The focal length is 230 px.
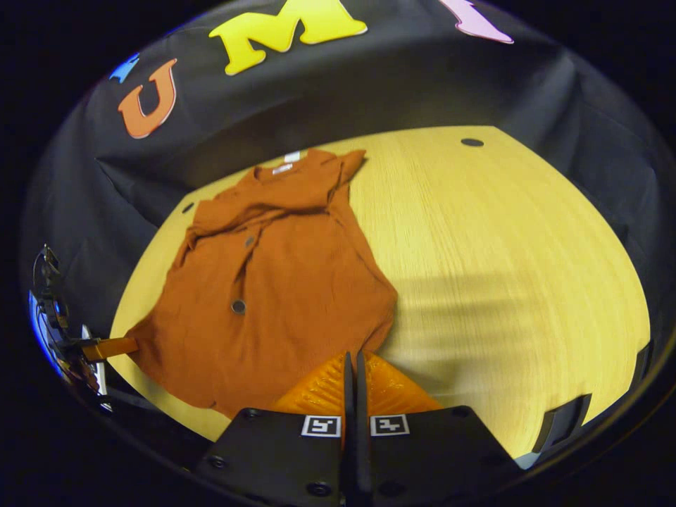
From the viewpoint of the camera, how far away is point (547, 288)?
162 mm

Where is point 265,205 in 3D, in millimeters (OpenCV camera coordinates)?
(-122, -91, 354)

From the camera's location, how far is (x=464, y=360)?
6.11 inches

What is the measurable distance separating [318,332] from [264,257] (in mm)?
149

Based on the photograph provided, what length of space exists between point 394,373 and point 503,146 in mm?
564

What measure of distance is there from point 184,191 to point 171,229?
0.26m

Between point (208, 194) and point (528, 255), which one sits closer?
point (528, 255)

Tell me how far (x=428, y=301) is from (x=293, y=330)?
0.14m

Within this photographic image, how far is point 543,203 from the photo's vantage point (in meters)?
0.23

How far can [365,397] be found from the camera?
85mm

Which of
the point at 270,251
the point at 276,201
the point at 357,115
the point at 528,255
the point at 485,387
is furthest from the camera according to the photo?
the point at 357,115

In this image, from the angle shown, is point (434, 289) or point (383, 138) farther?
point (383, 138)

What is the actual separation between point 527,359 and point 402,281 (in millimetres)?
165

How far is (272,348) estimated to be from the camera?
0.694 feet

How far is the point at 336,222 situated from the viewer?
0.32 m

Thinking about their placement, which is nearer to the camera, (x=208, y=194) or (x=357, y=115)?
(x=357, y=115)

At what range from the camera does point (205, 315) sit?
26.2 centimetres

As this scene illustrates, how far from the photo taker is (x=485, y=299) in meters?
0.19

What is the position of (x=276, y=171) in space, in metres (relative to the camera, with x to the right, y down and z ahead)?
(-0.160, -0.238, 0.530)

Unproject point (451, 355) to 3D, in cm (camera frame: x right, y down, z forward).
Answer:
(9.9, 10.4, 16.3)

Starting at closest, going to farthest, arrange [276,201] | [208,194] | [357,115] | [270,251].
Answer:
[270,251]
[276,201]
[357,115]
[208,194]

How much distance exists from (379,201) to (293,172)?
25.6cm

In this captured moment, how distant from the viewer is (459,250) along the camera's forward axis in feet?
0.77
